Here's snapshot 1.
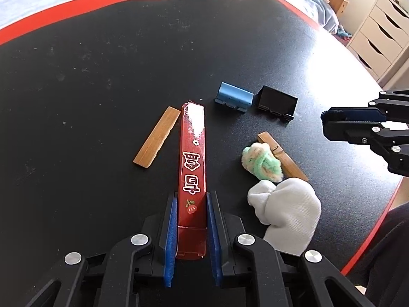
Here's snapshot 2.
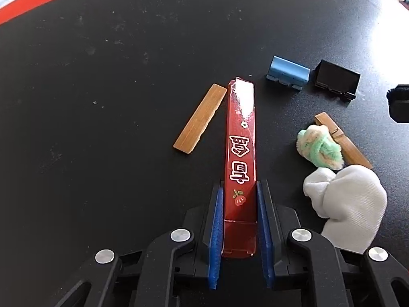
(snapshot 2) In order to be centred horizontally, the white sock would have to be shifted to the left.
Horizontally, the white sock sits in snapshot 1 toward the right.
